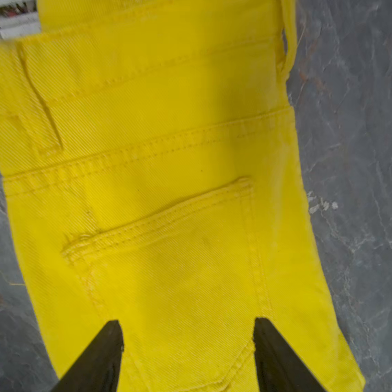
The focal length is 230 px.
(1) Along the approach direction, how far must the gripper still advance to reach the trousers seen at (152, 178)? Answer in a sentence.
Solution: In the gripper's forward direction, the gap from the tips to the trousers seen at (152, 178) measures 8.0 cm.
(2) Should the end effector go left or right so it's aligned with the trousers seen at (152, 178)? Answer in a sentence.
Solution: Horizontally, the trousers seen at (152, 178) is offset from the gripper to the left.
